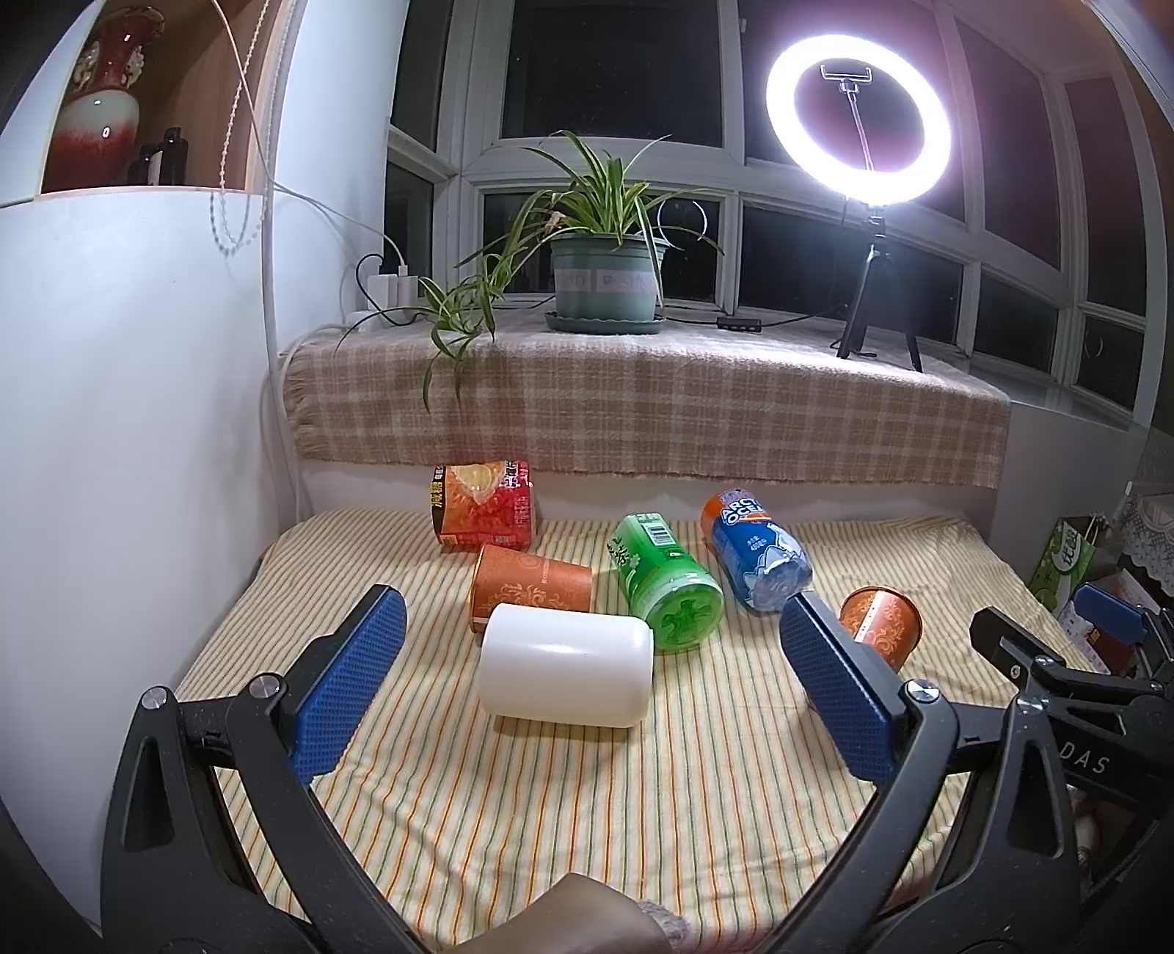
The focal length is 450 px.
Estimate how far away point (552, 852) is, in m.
0.17
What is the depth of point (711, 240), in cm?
108.1
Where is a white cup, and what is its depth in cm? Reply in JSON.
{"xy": [548, 664], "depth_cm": 23.4}
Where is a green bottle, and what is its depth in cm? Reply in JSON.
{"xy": [670, 591], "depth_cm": 29.9}
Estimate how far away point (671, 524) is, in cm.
49.3
